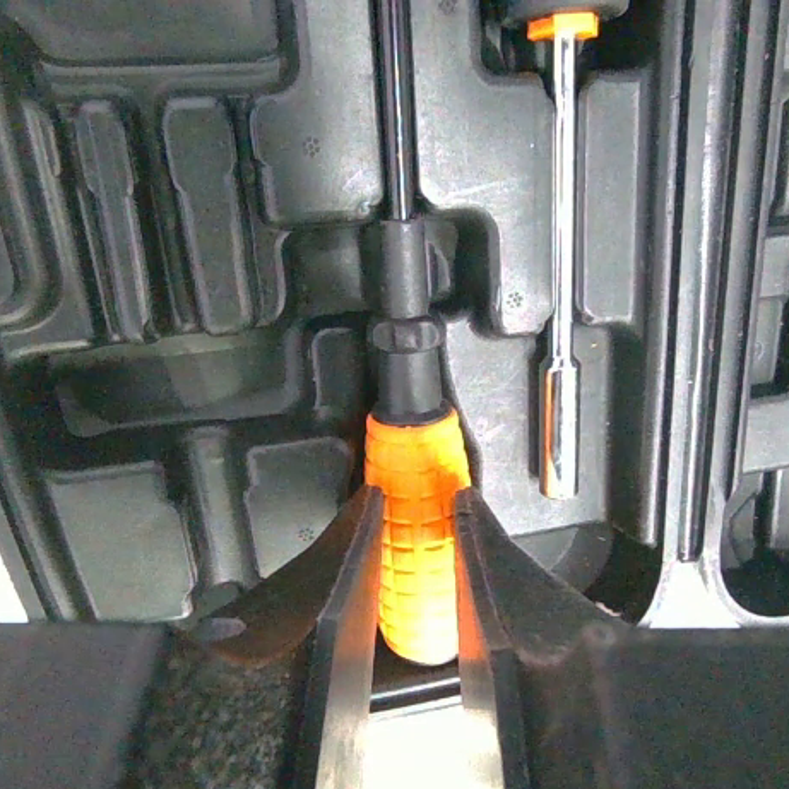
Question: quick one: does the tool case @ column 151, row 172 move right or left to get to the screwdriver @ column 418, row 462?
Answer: right

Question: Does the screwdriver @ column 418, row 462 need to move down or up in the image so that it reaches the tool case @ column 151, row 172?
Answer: up

